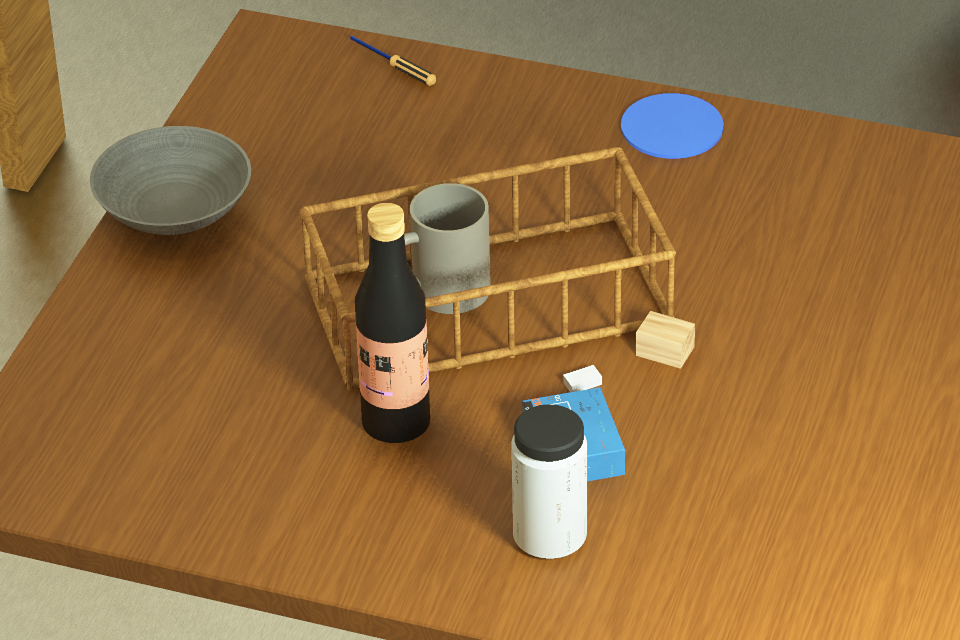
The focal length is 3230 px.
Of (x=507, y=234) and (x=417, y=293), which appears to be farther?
(x=507, y=234)

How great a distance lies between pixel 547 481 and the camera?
8.600ft

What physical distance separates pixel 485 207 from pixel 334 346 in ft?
0.603

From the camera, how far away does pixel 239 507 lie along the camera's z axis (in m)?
2.741

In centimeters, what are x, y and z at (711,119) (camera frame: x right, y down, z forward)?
(22.5, -19.5, 313.2)

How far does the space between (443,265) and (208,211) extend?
0.899ft

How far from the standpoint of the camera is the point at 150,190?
3.066 m

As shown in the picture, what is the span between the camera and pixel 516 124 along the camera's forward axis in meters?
3.139

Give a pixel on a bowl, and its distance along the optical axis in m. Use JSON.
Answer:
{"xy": [170, 179], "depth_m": 3.077}

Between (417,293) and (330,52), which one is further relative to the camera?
(330,52)

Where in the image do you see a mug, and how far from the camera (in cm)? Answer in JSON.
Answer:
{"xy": [450, 242], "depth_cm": 287.2}

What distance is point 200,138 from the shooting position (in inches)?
121.18

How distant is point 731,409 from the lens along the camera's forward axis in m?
2.822

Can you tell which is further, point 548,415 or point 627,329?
point 627,329

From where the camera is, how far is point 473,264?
2897mm

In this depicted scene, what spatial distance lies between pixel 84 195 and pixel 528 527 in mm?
2020

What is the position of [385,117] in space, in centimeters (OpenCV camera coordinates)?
(-9.2, -19.8, 315.2)

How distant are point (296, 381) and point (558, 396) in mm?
241

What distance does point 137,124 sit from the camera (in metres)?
4.684
